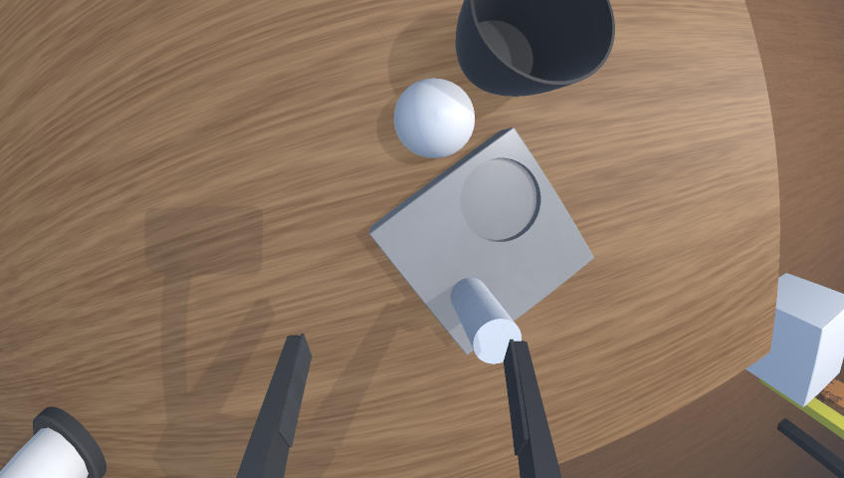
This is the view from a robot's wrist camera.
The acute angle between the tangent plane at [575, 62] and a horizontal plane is 86 deg.
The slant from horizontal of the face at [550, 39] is 80 deg.
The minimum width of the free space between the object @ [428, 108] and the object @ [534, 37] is 7 millimeters.
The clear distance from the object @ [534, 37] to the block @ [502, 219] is 17 millimeters.
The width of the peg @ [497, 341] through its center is 21 millimeters.
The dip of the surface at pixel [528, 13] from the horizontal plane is 79 deg.
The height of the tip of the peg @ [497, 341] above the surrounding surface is 59 millimeters.
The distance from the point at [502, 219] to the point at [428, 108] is 76 millimeters.
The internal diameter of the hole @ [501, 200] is 46 millimeters.
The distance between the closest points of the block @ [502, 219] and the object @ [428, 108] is 7 millimeters.
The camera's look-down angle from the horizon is 78 deg.
